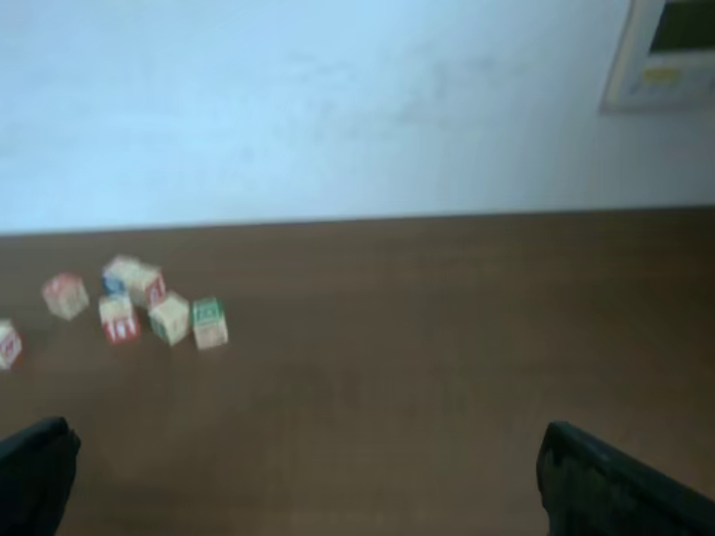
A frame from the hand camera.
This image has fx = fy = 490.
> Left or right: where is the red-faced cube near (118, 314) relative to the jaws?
Left.
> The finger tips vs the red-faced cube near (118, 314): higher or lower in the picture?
Lower.
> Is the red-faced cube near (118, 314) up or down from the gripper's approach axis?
Down.
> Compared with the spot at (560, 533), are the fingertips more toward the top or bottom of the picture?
Top.
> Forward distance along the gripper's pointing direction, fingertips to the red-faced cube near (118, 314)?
33.4 centimetres.
